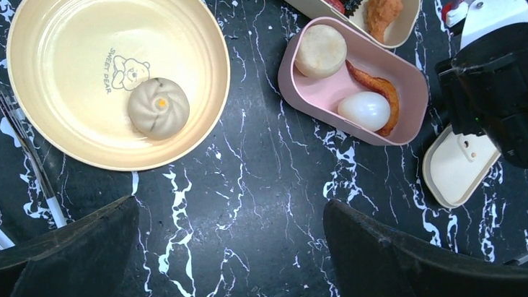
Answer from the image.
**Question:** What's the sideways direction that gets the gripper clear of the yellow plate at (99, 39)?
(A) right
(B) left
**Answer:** (A)

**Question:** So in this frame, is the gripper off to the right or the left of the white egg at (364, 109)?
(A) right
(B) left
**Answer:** (B)

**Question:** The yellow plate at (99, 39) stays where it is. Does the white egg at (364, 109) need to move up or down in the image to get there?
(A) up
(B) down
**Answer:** (A)

